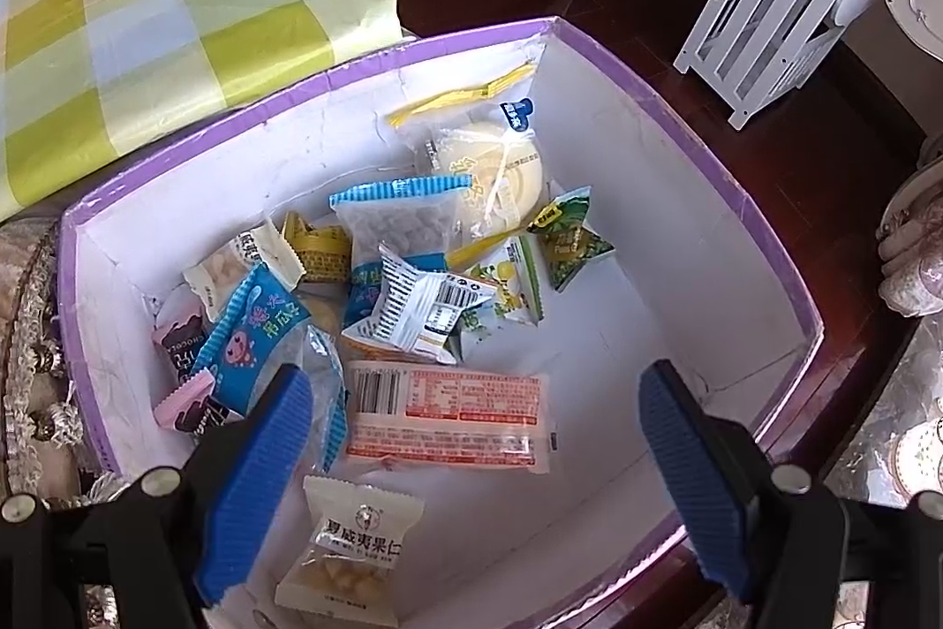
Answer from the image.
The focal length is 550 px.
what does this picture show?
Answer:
a gripper with blue pads reaching into a white box with purple edges that holds a bunch of small wrapped snacks.
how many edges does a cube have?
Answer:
a cube has 12 edges.
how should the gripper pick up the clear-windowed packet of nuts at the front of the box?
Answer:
gently, so the nuts don't get crushed
closest to cam between the box at (692, 147) and the pink packet at (182, 404)?
Answer:
the pink packet
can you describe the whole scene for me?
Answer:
an open white box with a purple rim is full of little snack packets, mostly bunched up toward the left and back. two black gripper fingers with blue ridged pads come in from the bottom. around the box there's a yellow-green checked cloth, a dark reddish wooden floor and some white slatted furniture.
